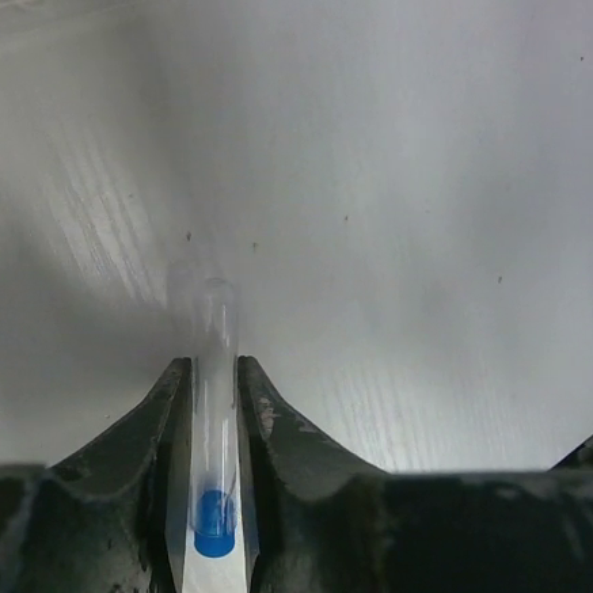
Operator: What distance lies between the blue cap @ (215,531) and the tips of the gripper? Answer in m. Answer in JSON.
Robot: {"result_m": 0.053}
